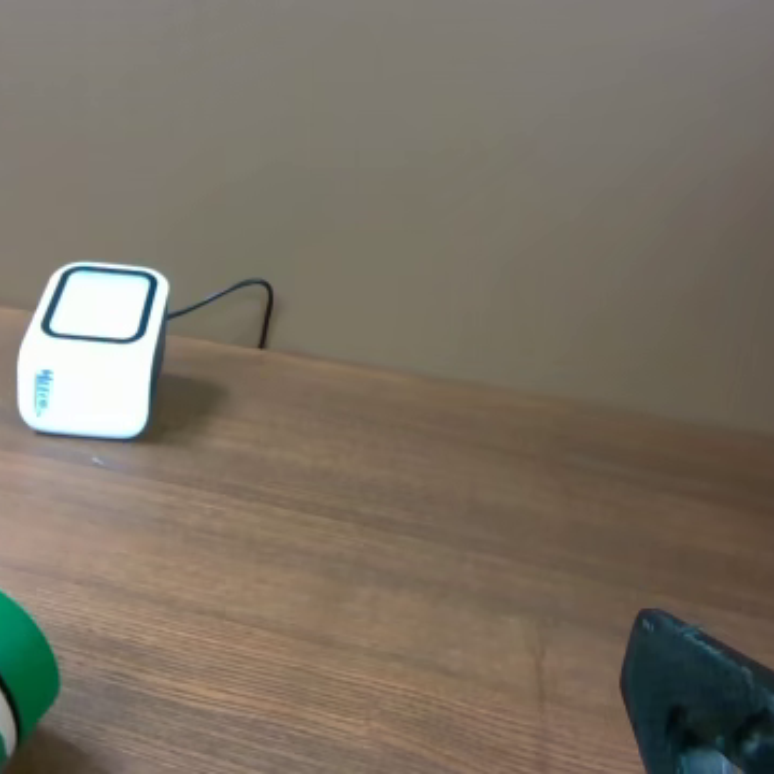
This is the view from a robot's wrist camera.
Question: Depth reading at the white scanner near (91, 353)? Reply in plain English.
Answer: It's about 18.3 inches away.

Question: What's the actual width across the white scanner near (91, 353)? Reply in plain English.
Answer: Roughly 3.7 inches.

